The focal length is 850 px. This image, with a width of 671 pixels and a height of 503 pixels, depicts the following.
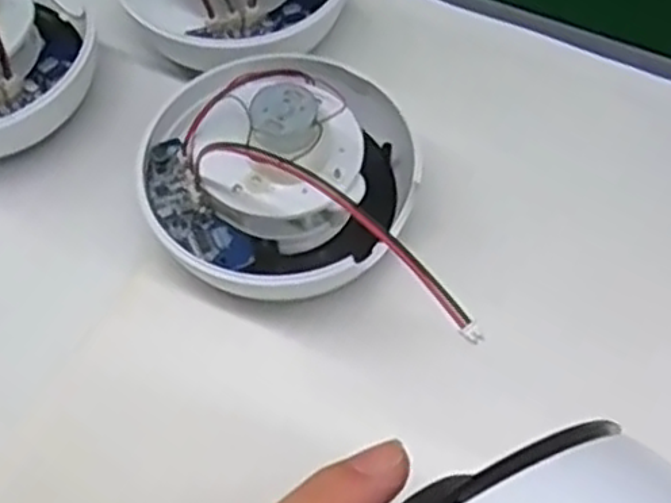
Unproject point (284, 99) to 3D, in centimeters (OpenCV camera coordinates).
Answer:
(-1.8, -5.4, 30.5)

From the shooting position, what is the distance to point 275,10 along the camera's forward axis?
0.387 m

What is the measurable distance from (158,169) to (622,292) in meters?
0.223

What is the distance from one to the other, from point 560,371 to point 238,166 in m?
0.190

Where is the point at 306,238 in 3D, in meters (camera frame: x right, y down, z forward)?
(-0.011, -0.005, 0.335)

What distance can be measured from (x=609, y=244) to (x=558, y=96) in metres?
0.076

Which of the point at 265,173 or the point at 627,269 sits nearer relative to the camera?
the point at 265,173

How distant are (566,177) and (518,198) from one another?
0.99 inches

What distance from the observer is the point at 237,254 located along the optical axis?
0.324 metres

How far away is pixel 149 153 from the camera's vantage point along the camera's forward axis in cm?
34.0

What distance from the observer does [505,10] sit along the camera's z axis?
17.27 inches

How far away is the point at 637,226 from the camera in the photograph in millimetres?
407

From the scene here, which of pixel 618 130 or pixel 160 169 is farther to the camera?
pixel 618 130

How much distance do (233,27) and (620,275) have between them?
0.214m

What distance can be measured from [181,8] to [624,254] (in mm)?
243

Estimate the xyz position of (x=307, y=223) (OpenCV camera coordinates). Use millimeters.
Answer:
(-11, -11, 332)

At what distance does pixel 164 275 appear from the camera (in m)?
0.330

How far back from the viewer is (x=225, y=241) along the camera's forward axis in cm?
32.5

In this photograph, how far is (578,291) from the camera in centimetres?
40.7

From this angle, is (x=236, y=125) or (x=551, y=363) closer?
(x=236, y=125)

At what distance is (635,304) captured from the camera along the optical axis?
40.1cm
